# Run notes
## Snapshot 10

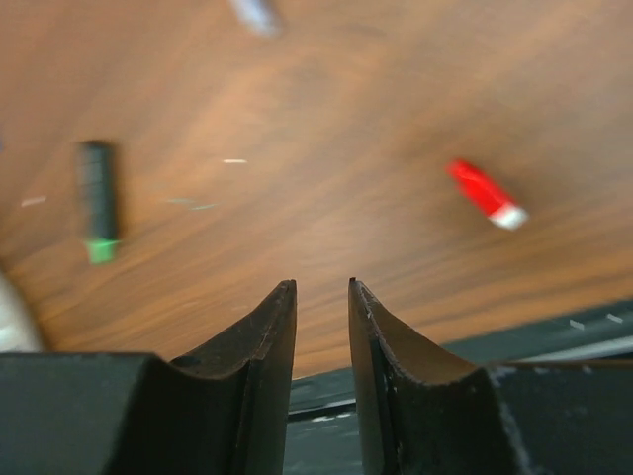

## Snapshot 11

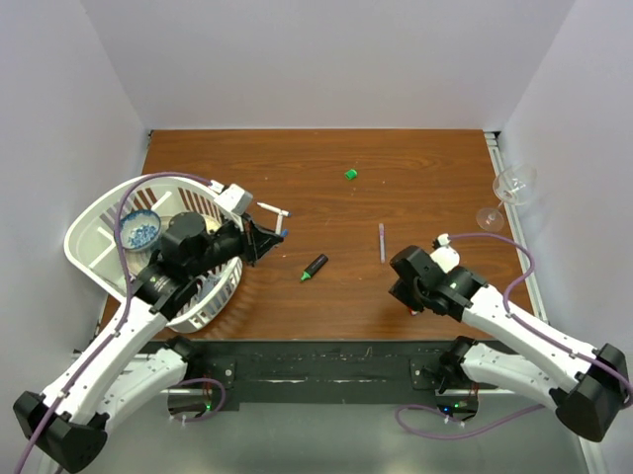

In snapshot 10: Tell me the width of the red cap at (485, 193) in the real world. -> I'd say 1.4 centimeters.
